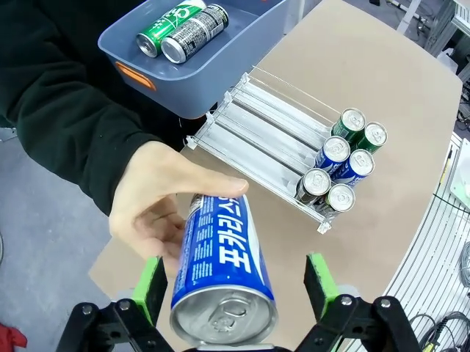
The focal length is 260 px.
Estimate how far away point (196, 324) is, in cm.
11.3
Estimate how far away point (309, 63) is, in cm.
67.9
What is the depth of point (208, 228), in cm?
15.0
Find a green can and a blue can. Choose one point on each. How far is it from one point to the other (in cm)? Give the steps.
Green can: pixel (349, 125), depth ≈ 47.3 cm
Blue can: pixel (335, 150), depth ≈ 46.3 cm
Offset in the image plane ≈ 6.4 cm
Depth offset = 47.3 − 46.3 = 1.0 cm
Straight-line distance = √(offset in the image plane² + depth offset²) = √(6.4² + 1.0²) = 6.5 cm
